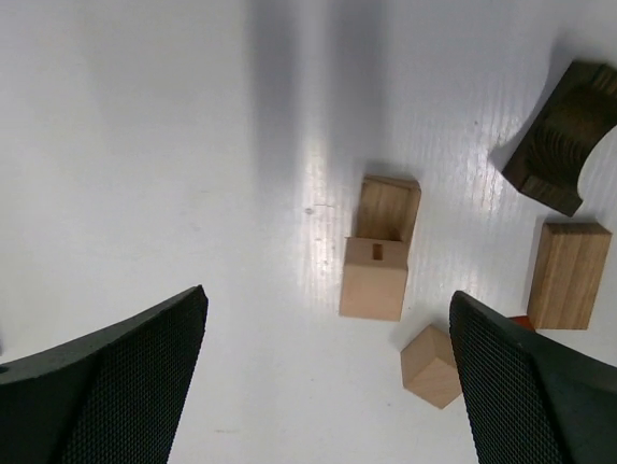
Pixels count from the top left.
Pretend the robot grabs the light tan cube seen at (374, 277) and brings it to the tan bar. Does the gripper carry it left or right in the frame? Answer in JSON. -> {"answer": "right"}
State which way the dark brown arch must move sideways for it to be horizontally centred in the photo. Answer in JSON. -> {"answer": "left"}
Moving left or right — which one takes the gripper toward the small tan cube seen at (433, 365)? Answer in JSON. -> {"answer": "right"}
